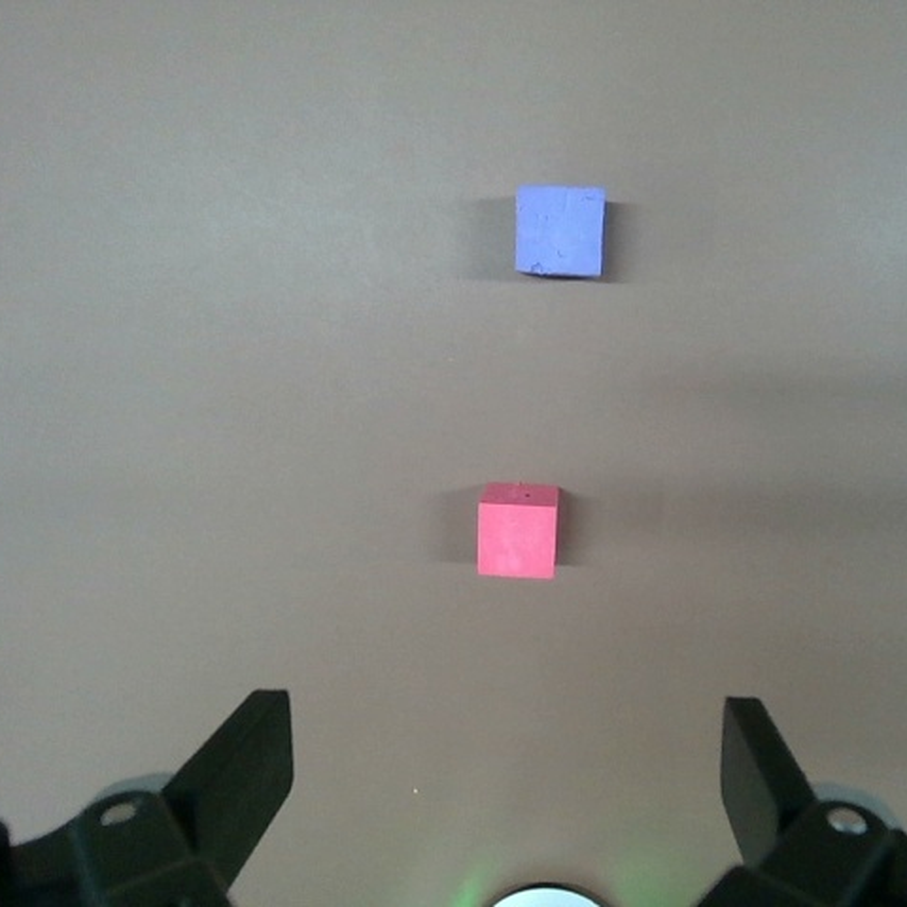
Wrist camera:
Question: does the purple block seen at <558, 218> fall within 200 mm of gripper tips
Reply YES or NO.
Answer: NO.

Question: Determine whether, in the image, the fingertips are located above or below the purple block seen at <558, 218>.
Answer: Below.

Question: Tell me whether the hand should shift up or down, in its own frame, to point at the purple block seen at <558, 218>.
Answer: Up.

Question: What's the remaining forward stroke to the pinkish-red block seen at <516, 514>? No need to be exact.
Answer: 40 cm.

